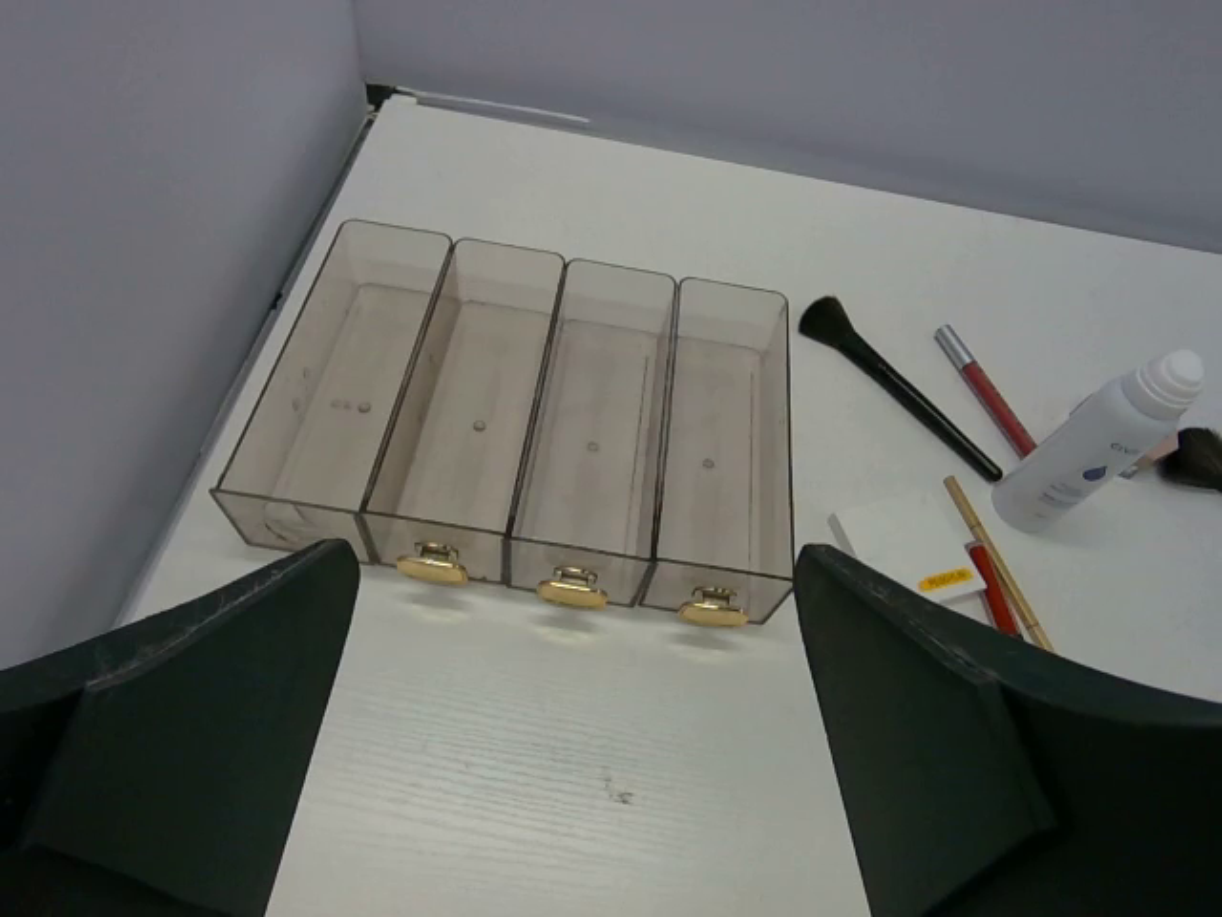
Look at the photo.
closer: the thin gold pencil or the white bottle	The white bottle
max dimension of the white bottle	6 inches
measured distance the thin gold pencil at x=974, y=524 to the long brush at x=825, y=323	7 inches
camera range to the long brush at x=825, y=323	22 inches
